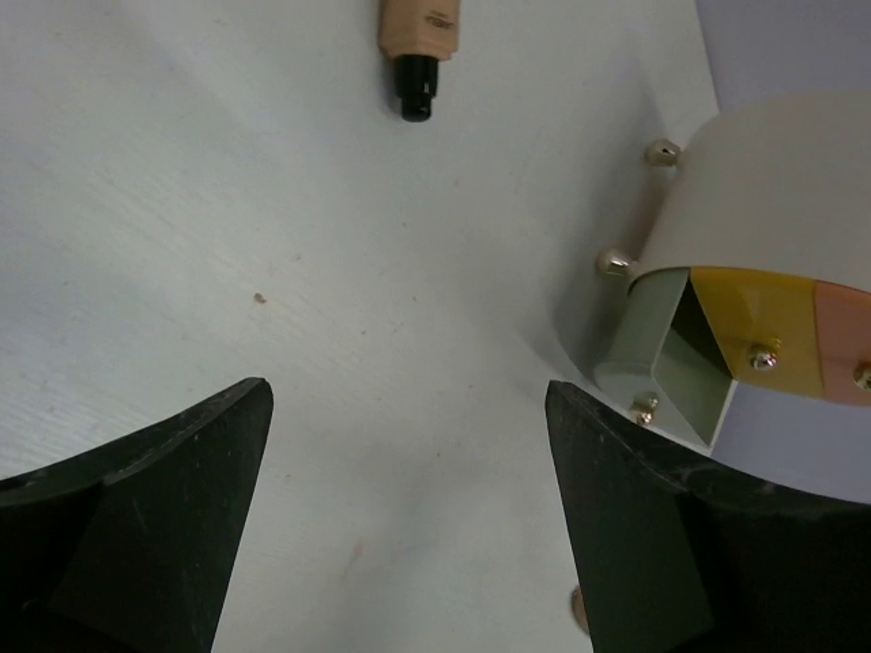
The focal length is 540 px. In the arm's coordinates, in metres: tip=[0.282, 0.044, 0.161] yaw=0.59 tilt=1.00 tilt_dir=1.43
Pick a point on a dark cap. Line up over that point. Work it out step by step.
Dark cap: at (415, 71)
Going straight down, the gripper lands at: (191, 323)
Gap right in the picture ~ 0.115 m
Gap up in the picture ~ 0.124 m
Picture right, in the arm's axes = (cos(yaw), sin(yaw)) = (cos(0.59), sin(0.59)) = (0.831, 0.556)
Picture up, in the arm's axes = (-sin(yaw), cos(yaw)) = (-0.556, 0.831)
Move = gap right * picture right + gap up * picture up = 0.115 * (0.831, 0.556) + 0.124 * (-0.556, 0.831) = (0.027, 0.167) m
Goal = tip + move = (0.282, 0.044) + (0.027, 0.167) = (0.309, 0.211) m
Length of the move = sqrt(0.027**2 + 0.167**2) = 0.169 m
Lined up before the move (within 0.02 m)? 0.169 >= 0.02, so no
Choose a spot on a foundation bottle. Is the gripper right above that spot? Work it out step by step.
Foundation bottle: at (418, 37)
Going straight down, the gripper lands at: (191, 323)
Gap right in the picture ~ 0.109 m
Gap up in the picture ~ 0.138 m
Picture right, in the arm's axes = (cos(yaw), sin(yaw)) = (cos(0.59), sin(0.59)) = (0.831, 0.556)
Picture up, in the arm's axes = (-sin(yaw), cos(yaw)) = (-0.556, 0.831)
Move = gap right * picture right + gap up * picture up = 0.109 * (0.831, 0.556) + 0.138 * (-0.556, 0.831) = (0.014, 0.175) m
Goal = tip + move = (0.282, 0.044) + (0.014, 0.175) = (0.296, 0.219) m
Length of the move = sqrt(0.014**2 + 0.175**2) = 0.176 m
Lined up (within 0.02 m)? 0.176 >= 0.02, so no
